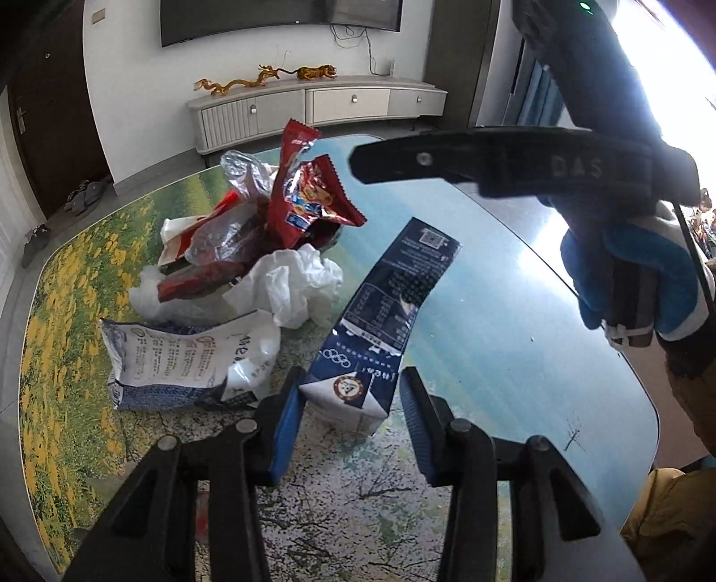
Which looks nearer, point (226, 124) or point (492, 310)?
point (492, 310)

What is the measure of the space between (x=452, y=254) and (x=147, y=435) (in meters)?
0.222

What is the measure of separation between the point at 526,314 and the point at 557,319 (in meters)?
0.037

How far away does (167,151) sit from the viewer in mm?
1198

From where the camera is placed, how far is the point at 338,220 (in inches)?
7.34

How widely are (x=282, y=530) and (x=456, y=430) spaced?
0.362 feet

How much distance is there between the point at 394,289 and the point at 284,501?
127mm

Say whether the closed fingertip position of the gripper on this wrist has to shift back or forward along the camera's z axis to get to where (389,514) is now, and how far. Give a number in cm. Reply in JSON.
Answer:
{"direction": "back", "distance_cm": 1.8}

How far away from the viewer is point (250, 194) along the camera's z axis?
0.177 m

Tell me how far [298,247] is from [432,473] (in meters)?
0.140

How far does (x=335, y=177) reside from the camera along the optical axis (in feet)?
0.605

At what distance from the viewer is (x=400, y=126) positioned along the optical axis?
1822 mm

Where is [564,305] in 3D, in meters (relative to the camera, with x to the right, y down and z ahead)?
(0.201, 0.004, 0.208)

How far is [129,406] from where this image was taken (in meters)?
0.125

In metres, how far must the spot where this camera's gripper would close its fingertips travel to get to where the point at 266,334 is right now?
0.052

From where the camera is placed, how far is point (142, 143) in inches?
41.49

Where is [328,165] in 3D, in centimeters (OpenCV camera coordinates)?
(-1.9, -9.7, 18.0)

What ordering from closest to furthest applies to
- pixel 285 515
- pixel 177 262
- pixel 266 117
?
pixel 285 515 < pixel 177 262 < pixel 266 117

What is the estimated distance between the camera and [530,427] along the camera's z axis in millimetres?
142

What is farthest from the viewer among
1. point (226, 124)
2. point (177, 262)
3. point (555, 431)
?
point (226, 124)

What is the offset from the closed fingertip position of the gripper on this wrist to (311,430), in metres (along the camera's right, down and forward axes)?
(-0.024, 0.037, 0.010)

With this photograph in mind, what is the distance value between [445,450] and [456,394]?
9.6 centimetres

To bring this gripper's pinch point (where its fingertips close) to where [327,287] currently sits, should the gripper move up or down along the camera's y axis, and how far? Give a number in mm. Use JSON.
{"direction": "up", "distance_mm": 43}

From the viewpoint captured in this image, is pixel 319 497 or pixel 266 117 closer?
pixel 319 497

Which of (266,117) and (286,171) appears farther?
(266,117)

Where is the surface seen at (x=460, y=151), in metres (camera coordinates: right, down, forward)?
(0.037, -0.053, 0.081)

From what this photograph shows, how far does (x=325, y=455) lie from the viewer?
0.431 ft
